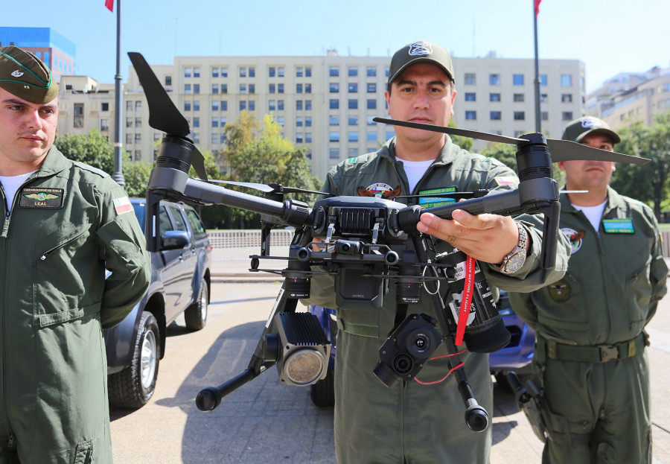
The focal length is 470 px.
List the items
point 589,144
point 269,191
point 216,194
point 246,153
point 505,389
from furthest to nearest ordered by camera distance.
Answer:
point 246,153 → point 505,389 → point 589,144 → point 269,191 → point 216,194

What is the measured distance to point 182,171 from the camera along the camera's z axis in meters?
1.18

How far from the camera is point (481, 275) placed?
1534 millimetres

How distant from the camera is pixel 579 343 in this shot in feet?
9.04

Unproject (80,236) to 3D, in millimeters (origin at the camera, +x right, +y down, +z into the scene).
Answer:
(-1256, 22, 2326)

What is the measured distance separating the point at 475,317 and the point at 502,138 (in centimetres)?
56

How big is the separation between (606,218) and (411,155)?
1581 millimetres

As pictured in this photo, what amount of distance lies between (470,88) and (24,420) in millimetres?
77049

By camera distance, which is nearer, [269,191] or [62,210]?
[269,191]

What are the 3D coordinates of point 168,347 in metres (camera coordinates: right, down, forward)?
(-2.46, 1.71, 6.96)

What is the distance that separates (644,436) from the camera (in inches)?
105

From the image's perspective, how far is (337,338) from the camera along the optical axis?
220 centimetres

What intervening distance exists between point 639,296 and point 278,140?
51.5m

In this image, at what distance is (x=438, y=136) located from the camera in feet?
6.86

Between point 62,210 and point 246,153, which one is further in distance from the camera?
point 246,153

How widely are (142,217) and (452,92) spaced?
4.58 meters

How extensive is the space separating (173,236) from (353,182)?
7.66ft

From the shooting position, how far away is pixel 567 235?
113 inches

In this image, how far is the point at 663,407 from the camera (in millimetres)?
4562

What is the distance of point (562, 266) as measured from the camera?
160 centimetres

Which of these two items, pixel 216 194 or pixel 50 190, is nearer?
pixel 216 194

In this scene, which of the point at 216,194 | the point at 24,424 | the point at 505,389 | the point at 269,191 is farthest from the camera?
the point at 505,389

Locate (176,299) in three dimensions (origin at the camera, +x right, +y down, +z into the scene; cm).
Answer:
(-210, 90, 626)
